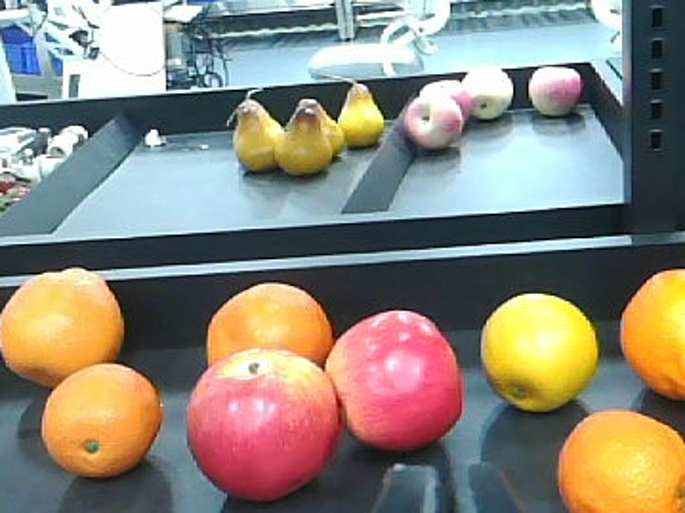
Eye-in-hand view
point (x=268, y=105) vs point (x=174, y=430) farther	point (x=268, y=105)
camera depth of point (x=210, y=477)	0.591 metres
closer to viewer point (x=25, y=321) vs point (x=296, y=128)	point (x=25, y=321)
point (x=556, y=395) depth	0.641 metres
